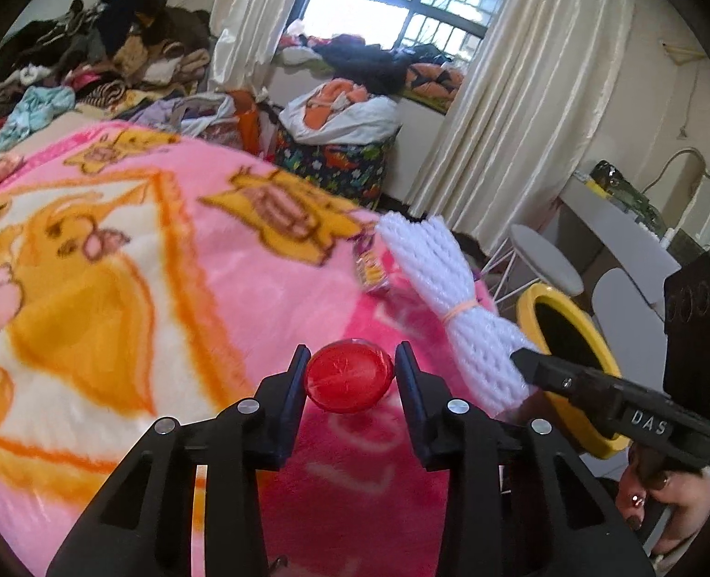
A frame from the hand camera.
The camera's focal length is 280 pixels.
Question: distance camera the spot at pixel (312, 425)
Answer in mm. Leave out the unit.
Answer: 154

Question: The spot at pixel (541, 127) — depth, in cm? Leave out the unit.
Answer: 94.3

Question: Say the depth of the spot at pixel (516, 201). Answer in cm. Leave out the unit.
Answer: 116.7

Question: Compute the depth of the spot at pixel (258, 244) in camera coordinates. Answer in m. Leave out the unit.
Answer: 0.258

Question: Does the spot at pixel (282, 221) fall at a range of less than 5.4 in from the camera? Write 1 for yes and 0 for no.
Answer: 0

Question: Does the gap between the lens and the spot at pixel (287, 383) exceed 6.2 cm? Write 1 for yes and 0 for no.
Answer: 1

